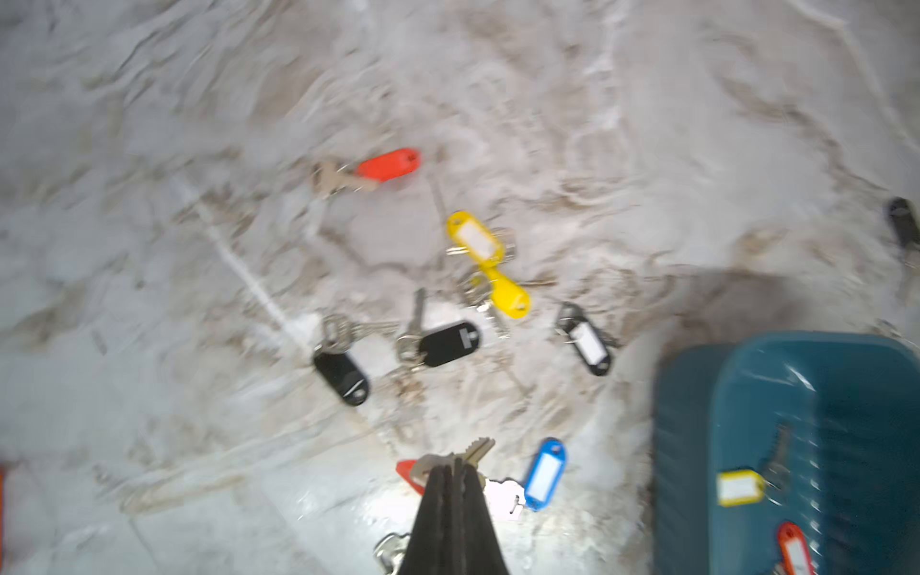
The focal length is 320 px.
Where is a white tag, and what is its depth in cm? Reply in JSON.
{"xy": [586, 340], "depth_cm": 24.5}
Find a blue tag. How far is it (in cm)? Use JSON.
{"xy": [547, 468], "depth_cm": 23.5}
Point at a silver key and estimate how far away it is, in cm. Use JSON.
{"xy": [343, 332], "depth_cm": 22.9}
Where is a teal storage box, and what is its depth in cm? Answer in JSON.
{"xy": [835, 384], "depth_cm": 24.9}
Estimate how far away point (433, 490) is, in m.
0.081
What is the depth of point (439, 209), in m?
0.244
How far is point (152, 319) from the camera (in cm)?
21.7
